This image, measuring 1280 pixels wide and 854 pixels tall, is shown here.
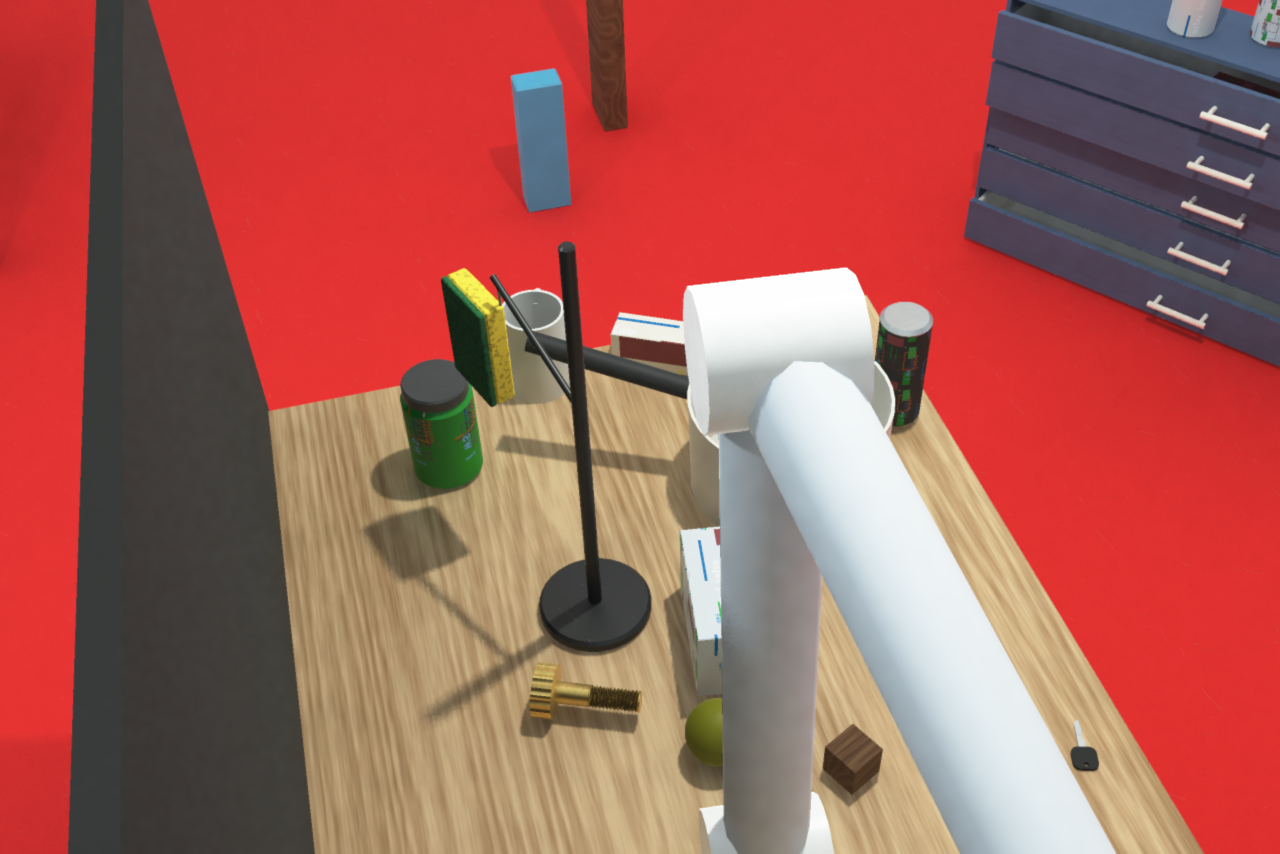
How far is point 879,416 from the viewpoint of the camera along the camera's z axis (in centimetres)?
140.6

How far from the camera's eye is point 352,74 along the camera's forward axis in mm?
3252

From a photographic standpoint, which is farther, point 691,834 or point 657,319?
point 657,319

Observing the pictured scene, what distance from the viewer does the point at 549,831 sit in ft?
3.80

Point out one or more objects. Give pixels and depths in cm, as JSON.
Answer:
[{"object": "mug", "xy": [528, 365], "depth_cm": 148.9}, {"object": "sponge", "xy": [478, 337], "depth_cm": 120.8}]

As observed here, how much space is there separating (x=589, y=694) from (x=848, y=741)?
224 millimetres

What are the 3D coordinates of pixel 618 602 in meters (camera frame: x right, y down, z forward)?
(-0.020, 0.164, 1.311)

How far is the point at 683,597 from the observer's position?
51.58 inches

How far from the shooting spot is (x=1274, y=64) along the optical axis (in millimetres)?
2227

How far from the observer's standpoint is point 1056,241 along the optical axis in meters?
2.60

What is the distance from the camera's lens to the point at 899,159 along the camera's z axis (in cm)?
294.2

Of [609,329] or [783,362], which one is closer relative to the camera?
[783,362]

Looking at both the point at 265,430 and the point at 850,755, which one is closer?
the point at 850,755

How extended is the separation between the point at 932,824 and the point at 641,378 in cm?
49.7

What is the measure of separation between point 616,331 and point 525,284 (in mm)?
1166

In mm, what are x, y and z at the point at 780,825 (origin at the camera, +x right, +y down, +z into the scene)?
(96, 273, 963)

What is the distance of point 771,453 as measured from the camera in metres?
0.72

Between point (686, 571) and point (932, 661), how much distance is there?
61.0 centimetres
